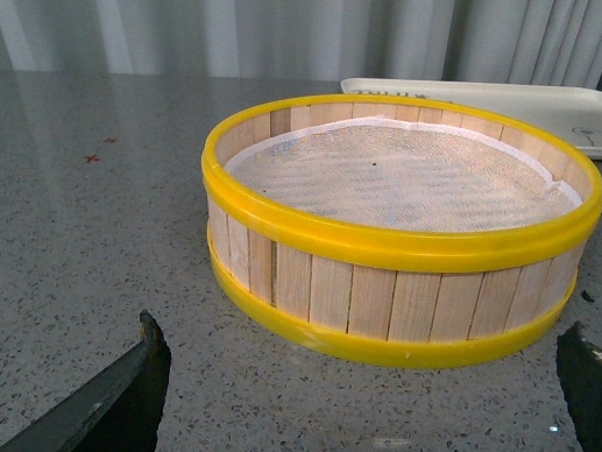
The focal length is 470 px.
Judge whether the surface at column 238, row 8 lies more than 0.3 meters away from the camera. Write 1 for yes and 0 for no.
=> 1
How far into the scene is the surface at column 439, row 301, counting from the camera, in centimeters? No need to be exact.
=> It's 18 centimeters away.
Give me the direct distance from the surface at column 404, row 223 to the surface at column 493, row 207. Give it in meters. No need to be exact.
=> That's roughly 0.06 meters.
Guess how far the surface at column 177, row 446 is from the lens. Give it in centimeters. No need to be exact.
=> Around 16 centimeters.
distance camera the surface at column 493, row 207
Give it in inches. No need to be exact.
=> About 11 inches from the camera.
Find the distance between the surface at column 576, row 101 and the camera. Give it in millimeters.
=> That's 677 millimeters.
